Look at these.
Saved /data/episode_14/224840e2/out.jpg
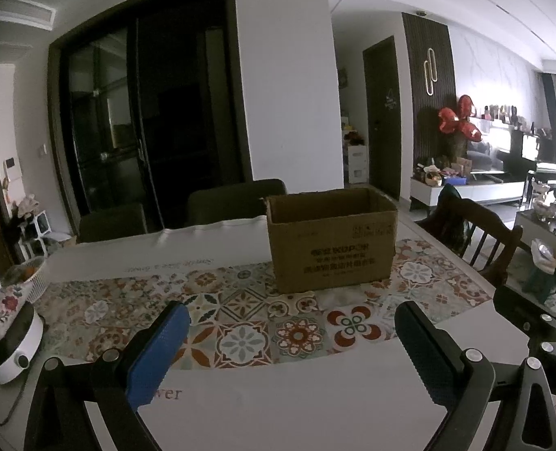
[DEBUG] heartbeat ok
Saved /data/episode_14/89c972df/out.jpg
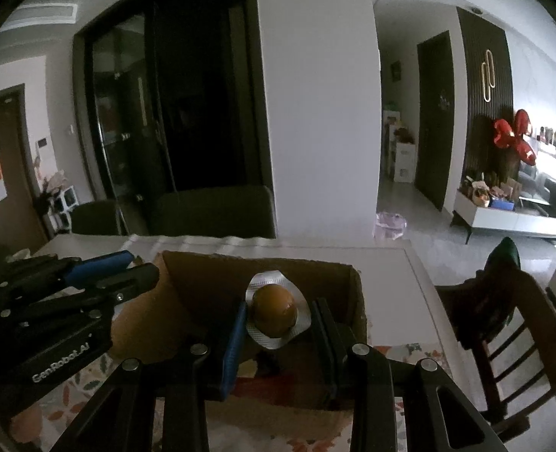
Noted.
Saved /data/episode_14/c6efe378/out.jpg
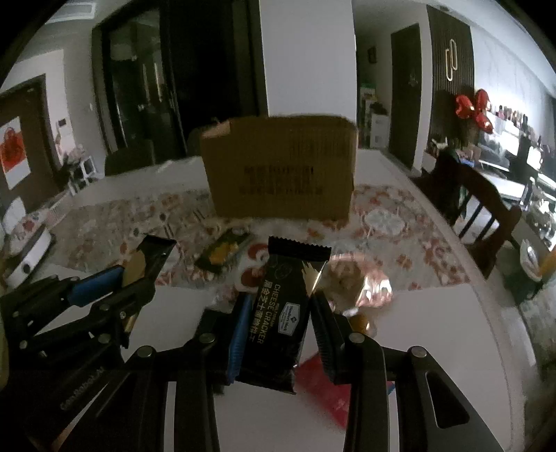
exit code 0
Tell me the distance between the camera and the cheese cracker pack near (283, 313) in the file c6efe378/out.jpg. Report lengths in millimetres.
115
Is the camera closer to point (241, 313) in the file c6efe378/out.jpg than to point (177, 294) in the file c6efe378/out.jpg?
yes
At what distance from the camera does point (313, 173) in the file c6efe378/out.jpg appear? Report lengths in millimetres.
294
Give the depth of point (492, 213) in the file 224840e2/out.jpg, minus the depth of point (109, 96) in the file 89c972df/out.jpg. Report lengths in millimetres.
-720
